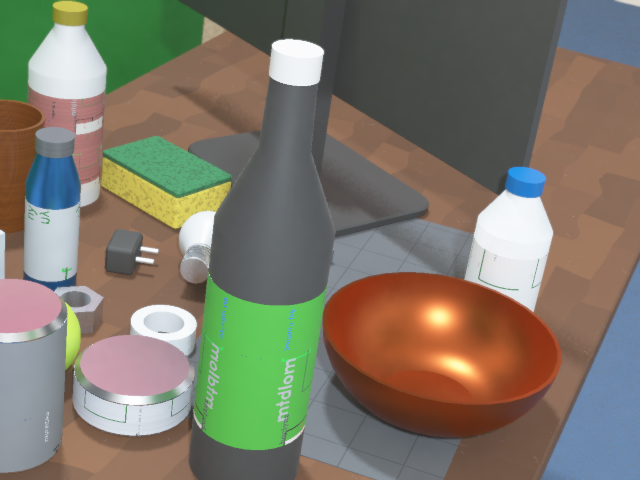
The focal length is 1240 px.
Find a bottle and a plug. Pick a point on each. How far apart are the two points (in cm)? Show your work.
Bottle: at (52, 211), depth ≈ 97.6 cm
Plug: at (126, 252), depth ≈ 104.8 cm
Offset across the image ≈ 5.7 cm
Depth offset = 104.8 - 97.6 = 7.2 cm
Distance = sqrt(offset across the image^2 + depth offset^2) = sqrt(5.7^2 + 7.2^2) = 9.2 cm
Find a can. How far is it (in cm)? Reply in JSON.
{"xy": [133, 385], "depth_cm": 86.0}
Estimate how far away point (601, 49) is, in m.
4.662
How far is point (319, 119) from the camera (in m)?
1.203
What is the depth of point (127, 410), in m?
0.849
